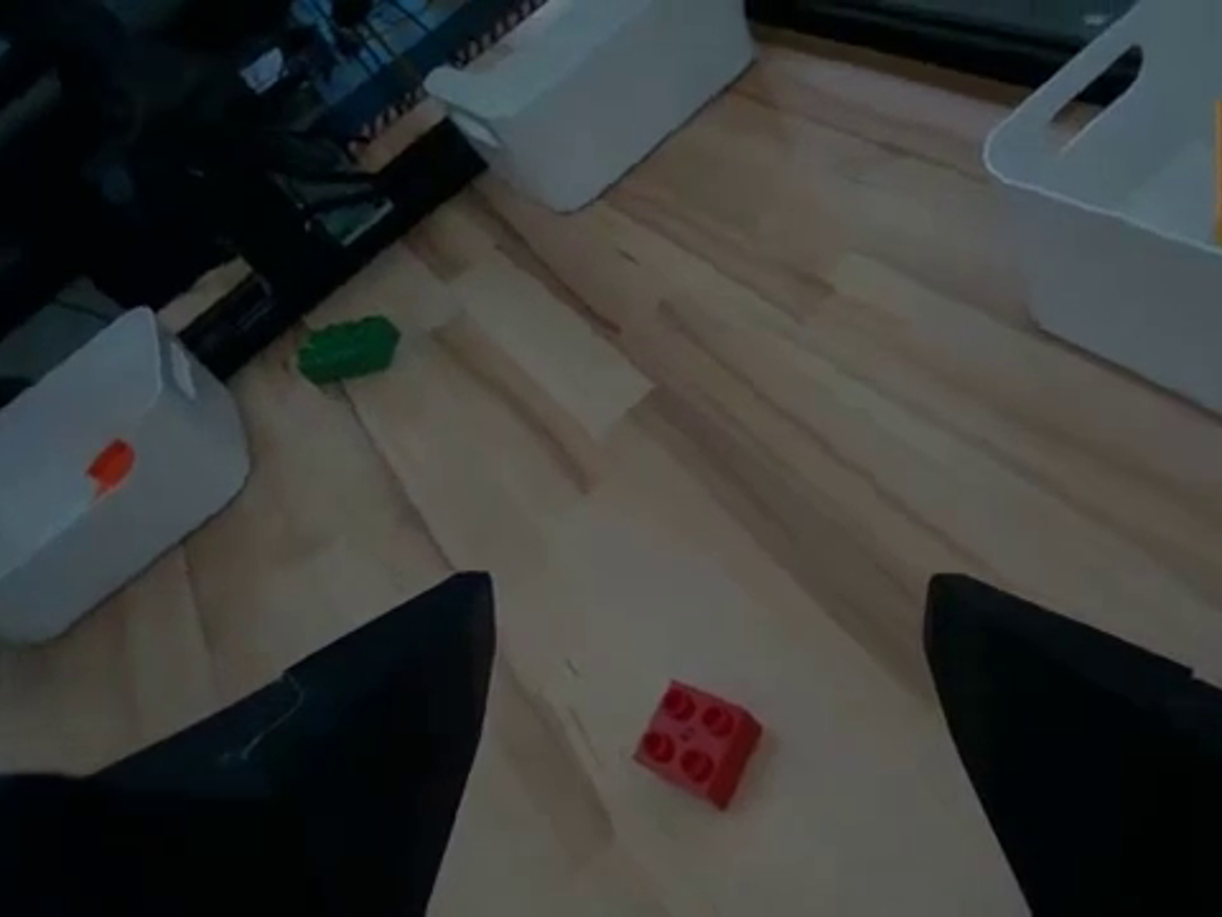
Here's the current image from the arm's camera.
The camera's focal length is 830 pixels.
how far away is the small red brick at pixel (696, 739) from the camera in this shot Approx. 28 centimetres.
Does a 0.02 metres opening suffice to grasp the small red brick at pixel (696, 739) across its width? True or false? False.
